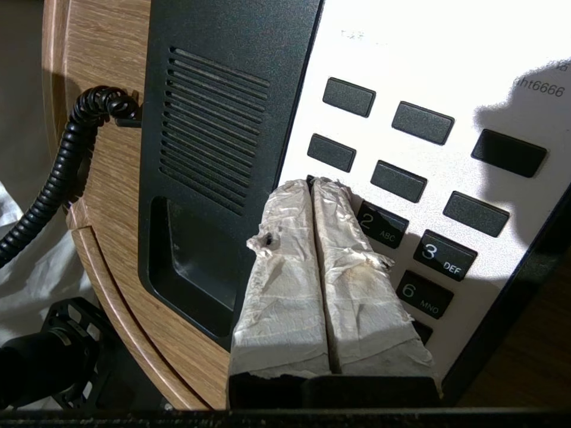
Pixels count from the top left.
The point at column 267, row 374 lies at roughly 0.067 meters from the camera.
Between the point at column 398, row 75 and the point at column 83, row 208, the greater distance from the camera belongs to the point at column 83, row 208.
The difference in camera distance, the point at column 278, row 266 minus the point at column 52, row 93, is -0.152 meters.
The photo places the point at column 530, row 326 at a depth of 0.140 meters.
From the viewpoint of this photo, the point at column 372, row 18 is 0.107 meters away.
